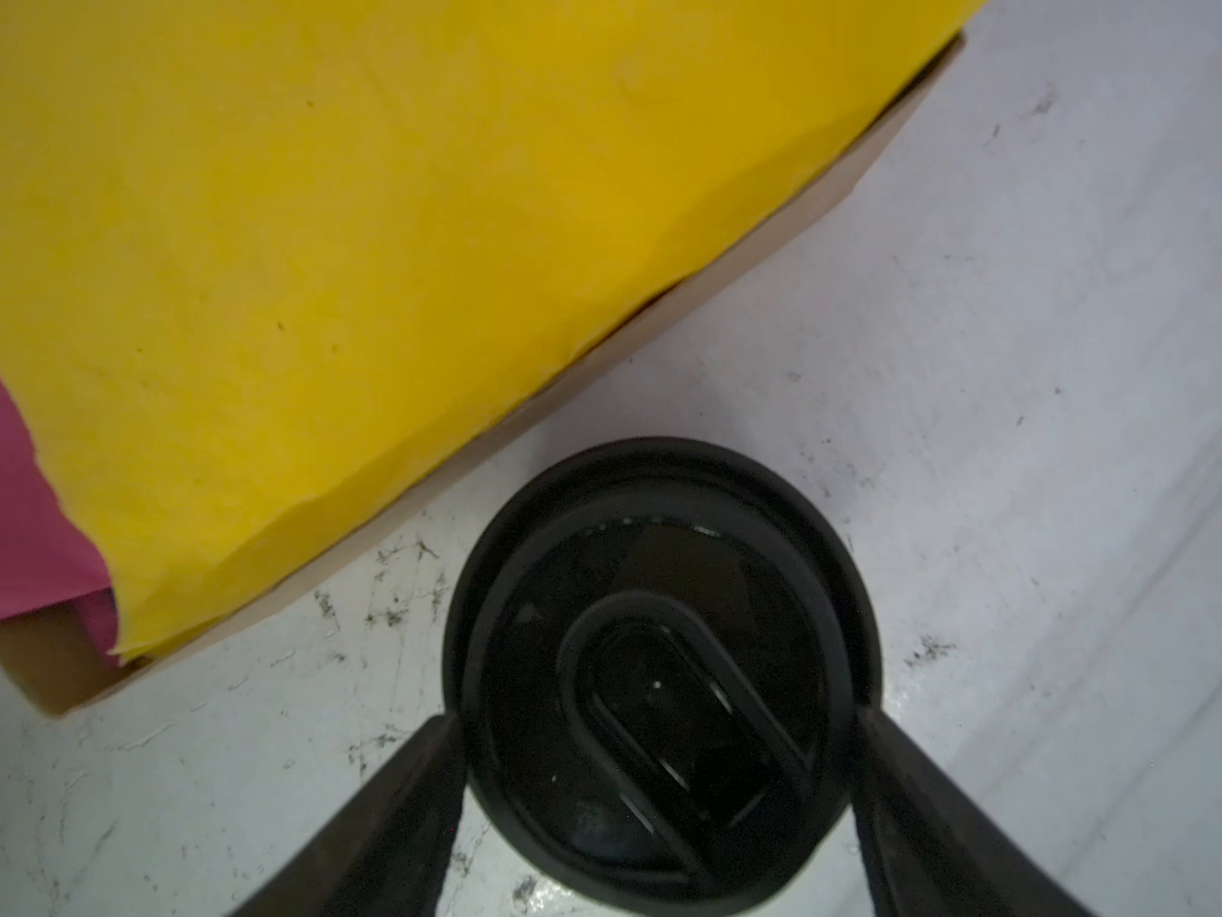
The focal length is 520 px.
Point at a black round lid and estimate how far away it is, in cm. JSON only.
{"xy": [666, 657], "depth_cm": 9.8}
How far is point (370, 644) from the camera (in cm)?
15.4
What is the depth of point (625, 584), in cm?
9.8
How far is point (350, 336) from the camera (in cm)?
10.7
